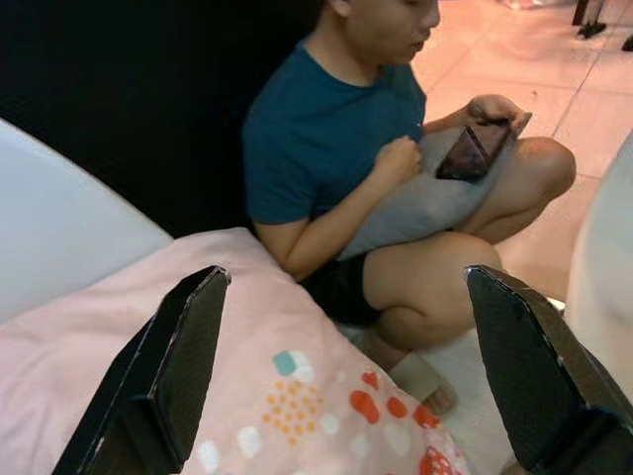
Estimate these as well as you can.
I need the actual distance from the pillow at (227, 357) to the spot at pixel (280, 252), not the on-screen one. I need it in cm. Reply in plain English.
I get 33.0 cm.

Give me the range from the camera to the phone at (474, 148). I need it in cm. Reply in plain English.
64.1 cm or so.

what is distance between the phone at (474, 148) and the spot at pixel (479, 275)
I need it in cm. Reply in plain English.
roughly 59.2 cm

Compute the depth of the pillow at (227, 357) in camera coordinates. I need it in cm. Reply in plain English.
The camera is 39.1 cm from the pillow at (227, 357).

